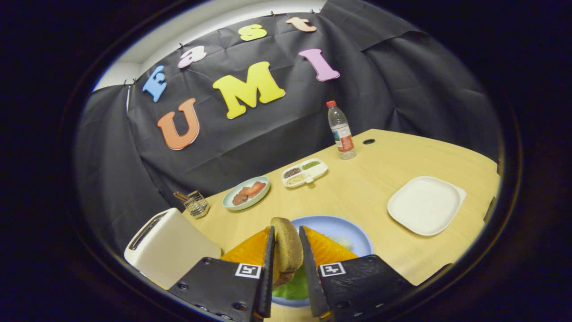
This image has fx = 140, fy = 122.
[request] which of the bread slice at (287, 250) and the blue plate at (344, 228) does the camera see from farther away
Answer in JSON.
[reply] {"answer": "blue plate"}
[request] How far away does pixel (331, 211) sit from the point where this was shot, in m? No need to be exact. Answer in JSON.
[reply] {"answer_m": 0.27}
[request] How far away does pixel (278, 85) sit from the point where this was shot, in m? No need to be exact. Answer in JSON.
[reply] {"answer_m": 0.70}
